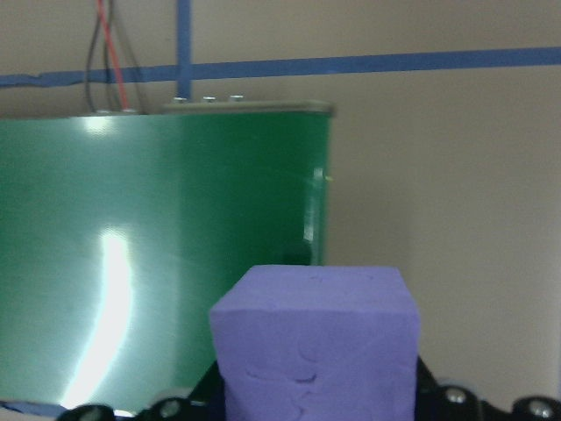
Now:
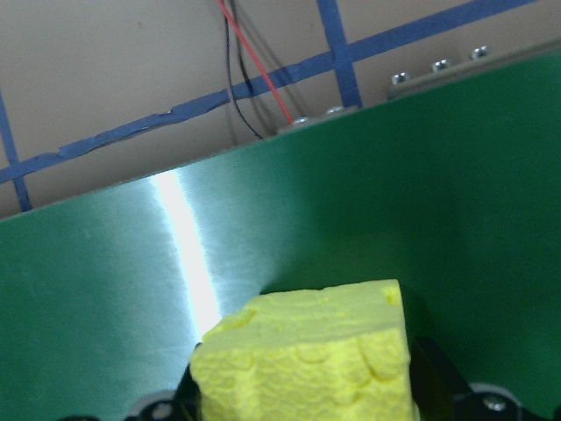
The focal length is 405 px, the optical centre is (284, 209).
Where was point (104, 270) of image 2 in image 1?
out of view
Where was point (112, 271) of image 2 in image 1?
out of view
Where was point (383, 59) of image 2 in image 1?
[215, 84]
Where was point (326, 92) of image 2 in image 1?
[166, 97]
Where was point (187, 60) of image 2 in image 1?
[61, 36]
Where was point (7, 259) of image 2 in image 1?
out of view
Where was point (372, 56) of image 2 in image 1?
[207, 80]
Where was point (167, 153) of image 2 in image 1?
[26, 110]
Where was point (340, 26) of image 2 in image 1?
[189, 48]
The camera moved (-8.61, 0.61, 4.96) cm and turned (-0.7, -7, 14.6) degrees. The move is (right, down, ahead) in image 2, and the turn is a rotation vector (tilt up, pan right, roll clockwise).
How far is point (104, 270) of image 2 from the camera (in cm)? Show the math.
Same point in image 1: out of view, so can't triangulate
Depth ≈ 19.6 cm
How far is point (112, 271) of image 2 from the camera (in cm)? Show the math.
Same point in image 1: out of view, so can't triangulate
Depth ≈ 19.5 cm
